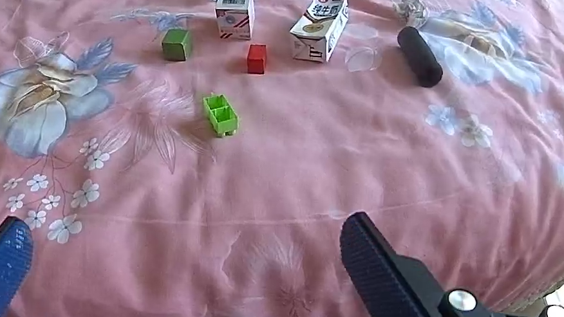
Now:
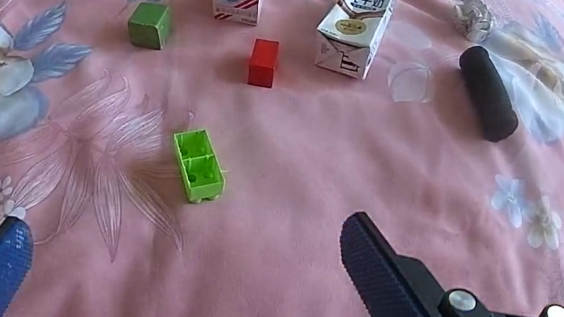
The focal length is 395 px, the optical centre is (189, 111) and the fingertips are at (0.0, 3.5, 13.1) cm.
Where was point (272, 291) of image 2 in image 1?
[276, 177]
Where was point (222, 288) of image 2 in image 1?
[244, 178]
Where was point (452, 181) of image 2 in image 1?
[393, 110]
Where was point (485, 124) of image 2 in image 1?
[418, 76]
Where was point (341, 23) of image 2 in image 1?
[306, 27]
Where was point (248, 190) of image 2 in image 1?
[254, 127]
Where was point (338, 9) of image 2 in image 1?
[304, 18]
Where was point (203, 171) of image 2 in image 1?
[225, 115]
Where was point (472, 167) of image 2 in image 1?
[409, 102]
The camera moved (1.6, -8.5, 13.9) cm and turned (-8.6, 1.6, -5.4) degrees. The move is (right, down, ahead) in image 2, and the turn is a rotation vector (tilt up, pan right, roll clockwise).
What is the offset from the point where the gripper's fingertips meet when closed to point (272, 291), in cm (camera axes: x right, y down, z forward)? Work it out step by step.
In image 1: (276, 177)
Lens distortion: too large to triangulate
Depth by eye ≈ 19.7 cm
Right of the camera ≈ 4.5 cm
Down from the camera ≈ 9.9 cm
From the fingertips = (right, down, depth) - fingertips = (4.5, 9.9, 19.7) - (0.0, 3.5, 13.1) = (4.5, 6.4, 6.6) cm
Between the fingers? no
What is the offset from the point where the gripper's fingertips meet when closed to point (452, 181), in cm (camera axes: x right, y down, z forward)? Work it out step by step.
In image 1: (393, 110)
Lens distortion: too large to triangulate
Depth by eye ≈ 22.9 cm
Right of the camera ≈ 18.5 cm
Down from the camera ≈ 4.9 cm
From the fingertips = (right, down, depth) - fingertips = (18.5, 4.9, 22.9) - (0.0, 3.5, 13.1) = (18.5, 1.4, 9.8) cm
Between the fingers? no
